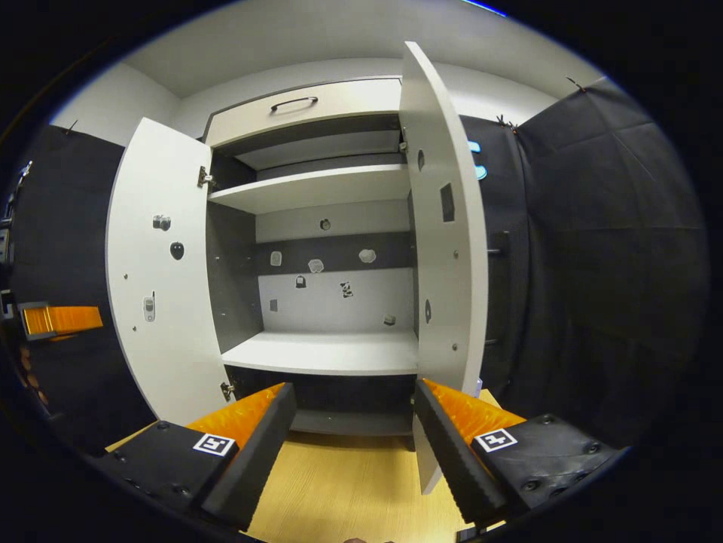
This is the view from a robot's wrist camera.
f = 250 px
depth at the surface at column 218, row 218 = 53.2 cm
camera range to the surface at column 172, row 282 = 36.0 cm
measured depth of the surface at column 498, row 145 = 81.6 cm
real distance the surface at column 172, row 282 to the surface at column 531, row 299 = 118.4 cm
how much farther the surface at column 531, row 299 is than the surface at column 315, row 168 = 13.3 cm
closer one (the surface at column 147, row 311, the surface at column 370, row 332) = the surface at column 147, row 311
